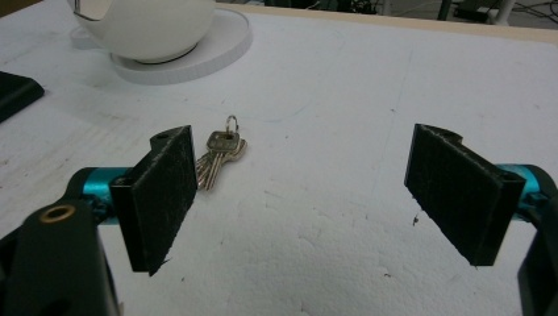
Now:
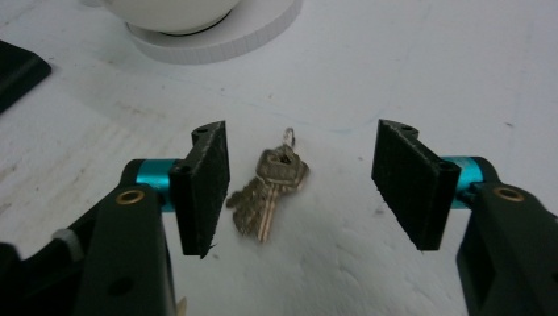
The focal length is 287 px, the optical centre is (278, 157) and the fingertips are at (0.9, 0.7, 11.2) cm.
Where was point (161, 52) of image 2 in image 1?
[138, 75]
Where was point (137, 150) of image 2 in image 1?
[114, 143]
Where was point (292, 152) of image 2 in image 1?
[234, 132]
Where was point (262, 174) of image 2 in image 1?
[211, 146]
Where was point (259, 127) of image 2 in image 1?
[213, 121]
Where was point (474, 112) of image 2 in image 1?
[370, 104]
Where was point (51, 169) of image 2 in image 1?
[40, 160]
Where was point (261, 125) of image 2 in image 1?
[214, 120]
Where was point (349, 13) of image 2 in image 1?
[286, 48]
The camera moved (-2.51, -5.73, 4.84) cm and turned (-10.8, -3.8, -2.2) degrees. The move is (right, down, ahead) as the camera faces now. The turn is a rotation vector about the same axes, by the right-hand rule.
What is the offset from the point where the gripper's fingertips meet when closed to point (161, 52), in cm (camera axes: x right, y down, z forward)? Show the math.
In image 1: (138, 75)
Lens distortion: small
Corrected for the turn = (138, 75) rotated by (10.8, 3.8, 2.2) degrees = (156, 11)
Parallax in y = 11 − 52 = -41 px
Pixels from centre = 11 − 157 = -146 px
Depth = (focal length × move down − pixels from centre × move ahead) / parallax = (287 × (-5.73) − (-146) × 4.84) / (-41) = (-1644.51 − (-706.64)) / (-41) = -937.87 / (-41) = 22.9 cm
Right of the camera ≈ -9.4 cm
Down from the camera ≈ -8.5 cm
Offset = (right, down, depth) − fingertips = (-9.4, -8.5, 22.9) − (0.9, 0.7, 11.2) = (-10.3, -9.2, 11.7) cm
Is that point where the fingertips would close? no
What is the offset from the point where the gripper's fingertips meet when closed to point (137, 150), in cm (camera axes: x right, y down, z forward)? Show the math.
In image 1: (114, 143)
Lens distortion: small
Corrected for the turn = (114, 143) rotated by (10.8, 3.8, 2.2) degrees = (136, 83)
Parallax in y = 83 − 150 = -67 px
Pixels from centre = 83 − 157 = -74 px
Depth = (focal length × move down − pixels from centre × move ahead) / parallax = (287 × (-5.73) − (-74) × 4.84) / (-67) = (-1644.51 − (-358.16)) / (-67) = -1286.35 / (-67) = 19.2 cm
Right of the camera = (x − centre x) × depth / focal length = (137 − 278) × 19.2 / 287 = -9.4 cm
Down from the camera = (y − centre y) × depth / focal length = (150 − 157) × 19.2 / 287 = -0.5 cm
Offset = (right, down, depth) − fingertips = (-9.4, -0.5, 19.2) − (0.9, 0.7, 11.2) = (-10.3, -1.2, 8.0) cm
Is that point where the fingertips would close? no
